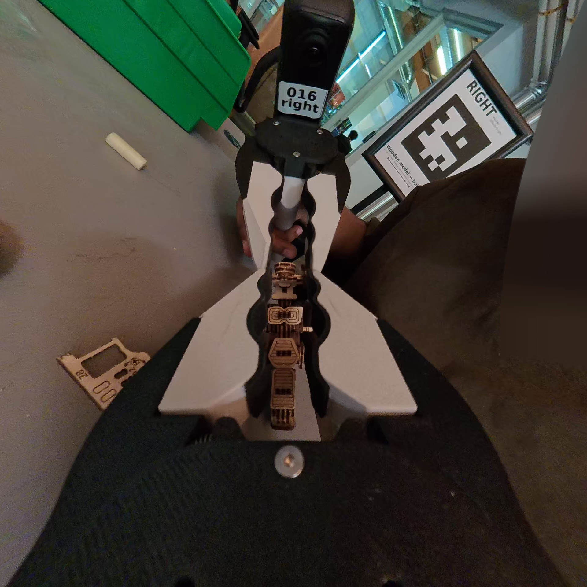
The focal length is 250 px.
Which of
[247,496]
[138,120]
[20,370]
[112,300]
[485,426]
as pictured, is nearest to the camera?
[247,496]

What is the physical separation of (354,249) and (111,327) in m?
0.35

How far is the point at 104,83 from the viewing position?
209mm

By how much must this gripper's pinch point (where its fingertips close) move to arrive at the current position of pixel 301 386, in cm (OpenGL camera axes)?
(0.7, -9.6, -6.3)

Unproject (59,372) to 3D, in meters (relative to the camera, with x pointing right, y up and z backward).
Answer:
(-0.093, -0.031, -0.098)

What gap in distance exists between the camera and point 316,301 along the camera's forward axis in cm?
10.5

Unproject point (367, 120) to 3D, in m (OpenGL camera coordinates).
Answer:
(1.185, 2.763, -3.935)

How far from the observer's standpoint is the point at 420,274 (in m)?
0.26

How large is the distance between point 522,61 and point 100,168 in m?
3.52

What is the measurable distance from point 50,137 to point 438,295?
1.014 ft

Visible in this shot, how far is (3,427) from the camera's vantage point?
81 millimetres

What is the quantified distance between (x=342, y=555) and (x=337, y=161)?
0.781 ft

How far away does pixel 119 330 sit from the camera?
0.12 m

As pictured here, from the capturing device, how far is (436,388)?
6.9cm

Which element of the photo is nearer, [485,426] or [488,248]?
[485,426]

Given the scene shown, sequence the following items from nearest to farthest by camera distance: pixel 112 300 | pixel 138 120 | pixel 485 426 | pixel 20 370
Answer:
pixel 20 370 < pixel 112 300 < pixel 485 426 < pixel 138 120

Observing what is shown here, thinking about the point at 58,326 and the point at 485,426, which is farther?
the point at 485,426

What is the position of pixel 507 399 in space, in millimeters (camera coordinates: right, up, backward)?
(148, -73, -170)

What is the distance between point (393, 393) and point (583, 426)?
0.567ft

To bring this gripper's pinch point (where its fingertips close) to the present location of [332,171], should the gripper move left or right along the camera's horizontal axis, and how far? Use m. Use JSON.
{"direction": "right", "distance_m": 0.033}

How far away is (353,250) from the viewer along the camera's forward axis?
1.314 feet

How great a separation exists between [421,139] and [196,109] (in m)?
0.61

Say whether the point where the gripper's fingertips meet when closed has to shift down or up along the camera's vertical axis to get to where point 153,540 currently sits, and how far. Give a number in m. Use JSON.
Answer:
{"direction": "down", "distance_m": 0.055}

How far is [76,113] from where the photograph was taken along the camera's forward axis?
6.65 inches

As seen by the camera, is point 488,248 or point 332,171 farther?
point 488,248

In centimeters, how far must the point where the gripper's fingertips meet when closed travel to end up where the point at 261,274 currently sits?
3.6

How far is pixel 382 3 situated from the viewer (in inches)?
149.27
